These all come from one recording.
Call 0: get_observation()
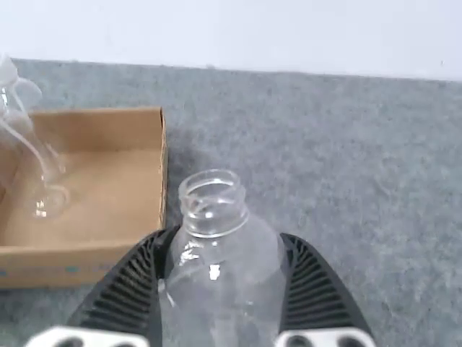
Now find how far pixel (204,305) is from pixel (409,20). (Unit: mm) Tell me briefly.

478mm or so.

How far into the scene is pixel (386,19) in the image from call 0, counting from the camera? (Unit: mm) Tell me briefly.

It's 437mm away.

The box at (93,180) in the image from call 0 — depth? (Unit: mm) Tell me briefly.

Maybe 328mm.

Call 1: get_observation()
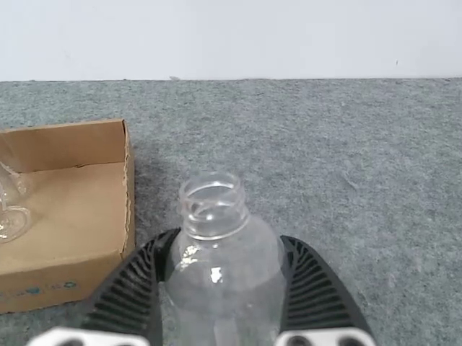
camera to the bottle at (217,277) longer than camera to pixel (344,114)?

Nope

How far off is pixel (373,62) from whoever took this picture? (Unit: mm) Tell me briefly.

Maybe 501mm.

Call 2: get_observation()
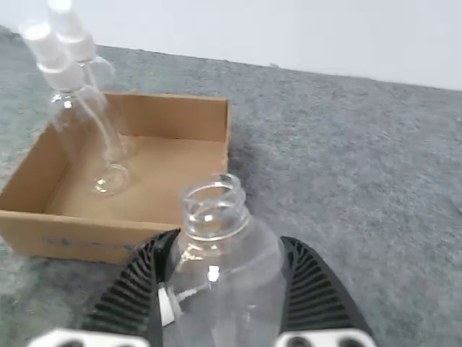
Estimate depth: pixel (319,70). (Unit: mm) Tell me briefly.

It's roughly 471mm from the lens.

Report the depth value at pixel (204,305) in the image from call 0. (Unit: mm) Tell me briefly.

109mm.

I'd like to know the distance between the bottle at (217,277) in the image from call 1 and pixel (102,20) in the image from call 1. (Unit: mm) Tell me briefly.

About 429mm apart.

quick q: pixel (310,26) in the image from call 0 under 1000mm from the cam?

Yep

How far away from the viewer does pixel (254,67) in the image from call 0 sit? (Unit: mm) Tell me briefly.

I'd say 491mm.

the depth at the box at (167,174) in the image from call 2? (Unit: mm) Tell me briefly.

Looks like 320mm.

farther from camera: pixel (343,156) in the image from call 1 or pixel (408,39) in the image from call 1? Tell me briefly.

Pixel (408,39) in the image from call 1, I'd say.

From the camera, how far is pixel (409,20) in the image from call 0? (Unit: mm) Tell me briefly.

That's 437mm.

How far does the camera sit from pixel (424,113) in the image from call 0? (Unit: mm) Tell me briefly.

The camera is 438mm from pixel (424,113) in the image from call 0.

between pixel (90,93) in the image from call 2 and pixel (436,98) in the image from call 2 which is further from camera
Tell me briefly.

It would be pixel (436,98) in the image from call 2.

